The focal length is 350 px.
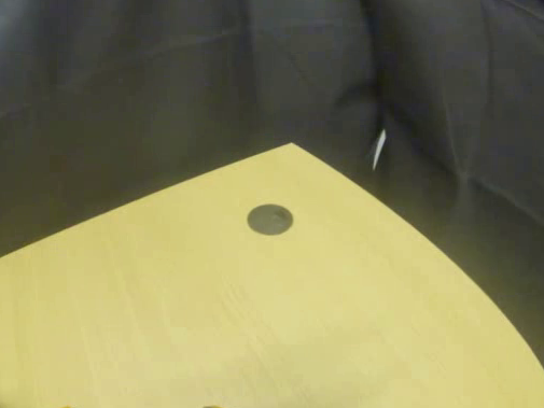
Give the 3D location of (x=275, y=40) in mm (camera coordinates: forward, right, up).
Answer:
(522, 33, 308)

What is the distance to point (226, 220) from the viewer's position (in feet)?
1.39

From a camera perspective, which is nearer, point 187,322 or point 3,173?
point 187,322

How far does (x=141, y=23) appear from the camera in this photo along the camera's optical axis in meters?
0.40

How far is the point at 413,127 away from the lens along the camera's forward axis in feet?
2.02

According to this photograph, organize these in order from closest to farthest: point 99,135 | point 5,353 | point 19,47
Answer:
point 5,353
point 19,47
point 99,135

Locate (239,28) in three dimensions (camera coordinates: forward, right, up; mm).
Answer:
(483, -20, 315)

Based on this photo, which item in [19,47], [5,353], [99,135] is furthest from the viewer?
[99,135]

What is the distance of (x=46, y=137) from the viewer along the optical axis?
39.3 cm

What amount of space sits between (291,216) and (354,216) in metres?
0.08

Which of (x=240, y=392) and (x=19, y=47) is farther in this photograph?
(x=19, y=47)

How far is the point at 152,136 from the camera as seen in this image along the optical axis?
1.598ft

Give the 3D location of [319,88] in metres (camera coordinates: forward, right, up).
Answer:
(0.610, 0.104, 0.240)

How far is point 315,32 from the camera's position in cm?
54.9

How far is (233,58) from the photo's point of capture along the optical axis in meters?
0.50

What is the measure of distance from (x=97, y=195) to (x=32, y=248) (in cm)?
13.9

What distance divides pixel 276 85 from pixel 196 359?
1.617ft

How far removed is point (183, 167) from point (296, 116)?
9.25 inches

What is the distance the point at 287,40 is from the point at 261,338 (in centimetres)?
51.5

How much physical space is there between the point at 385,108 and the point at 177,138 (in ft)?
1.41

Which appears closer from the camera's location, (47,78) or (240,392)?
(240,392)

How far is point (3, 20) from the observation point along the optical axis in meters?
0.29

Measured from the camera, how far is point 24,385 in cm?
20.7
